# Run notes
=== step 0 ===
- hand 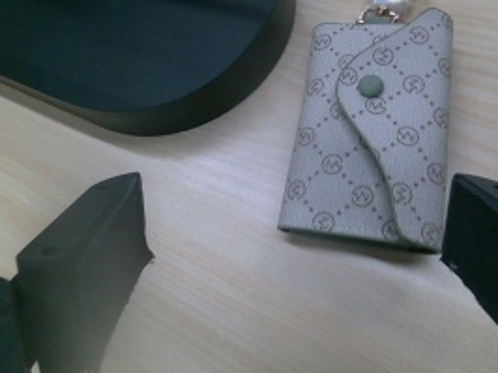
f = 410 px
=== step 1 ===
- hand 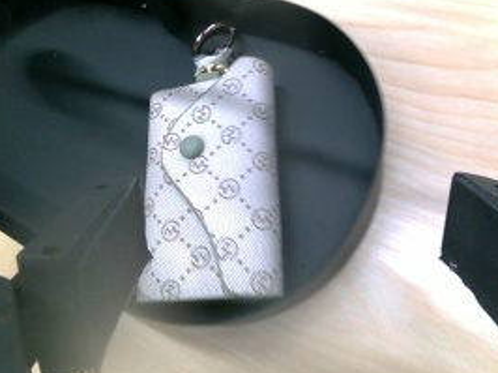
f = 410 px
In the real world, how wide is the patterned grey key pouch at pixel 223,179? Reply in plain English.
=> The patterned grey key pouch at pixel 223,179 is roughly 2.3 inches across.
